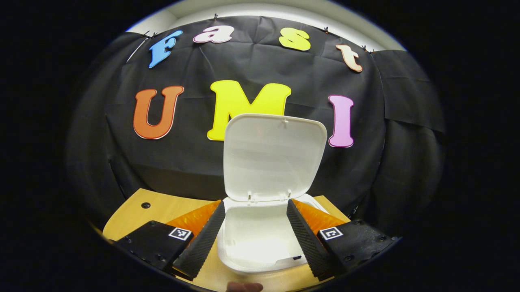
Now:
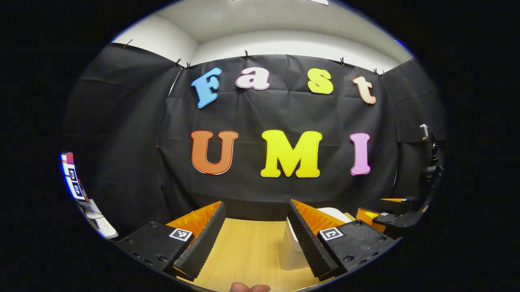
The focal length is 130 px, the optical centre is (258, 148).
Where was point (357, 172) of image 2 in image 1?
[337, 143]
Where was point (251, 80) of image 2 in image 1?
[211, 35]
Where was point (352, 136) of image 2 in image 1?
[331, 97]
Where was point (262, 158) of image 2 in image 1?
[209, 116]
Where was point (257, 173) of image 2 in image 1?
[203, 135]
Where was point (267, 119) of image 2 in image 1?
[220, 70]
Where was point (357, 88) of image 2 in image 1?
[341, 53]
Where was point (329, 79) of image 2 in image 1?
[306, 39]
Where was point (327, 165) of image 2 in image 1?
hidden
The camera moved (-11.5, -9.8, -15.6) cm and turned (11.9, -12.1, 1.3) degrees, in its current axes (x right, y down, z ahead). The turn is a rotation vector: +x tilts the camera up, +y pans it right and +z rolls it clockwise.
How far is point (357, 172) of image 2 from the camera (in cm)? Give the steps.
Match in image 1: (337, 143)
Lens distortion: too large to triangulate
Estimated depth ~ 59.5 cm
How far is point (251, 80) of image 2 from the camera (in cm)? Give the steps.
Match in image 1: (211, 35)
Lens distortion: too large to triangulate
Estimated depth ~ 70.8 cm
